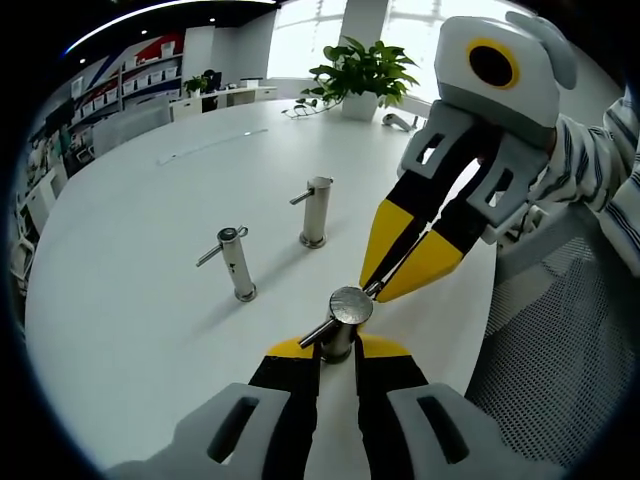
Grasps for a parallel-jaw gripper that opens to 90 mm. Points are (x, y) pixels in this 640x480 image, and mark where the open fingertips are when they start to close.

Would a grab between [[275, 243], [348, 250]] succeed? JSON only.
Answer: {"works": false, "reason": "misses"}

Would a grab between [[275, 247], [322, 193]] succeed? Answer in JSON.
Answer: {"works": true}

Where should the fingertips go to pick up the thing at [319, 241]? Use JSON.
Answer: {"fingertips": [[286, 208], [346, 214]]}

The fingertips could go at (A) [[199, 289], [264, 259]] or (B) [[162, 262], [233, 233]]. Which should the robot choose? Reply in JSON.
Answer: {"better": "A", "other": "misses"}

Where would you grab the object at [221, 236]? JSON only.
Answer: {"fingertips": [[196, 293], [266, 256]]}

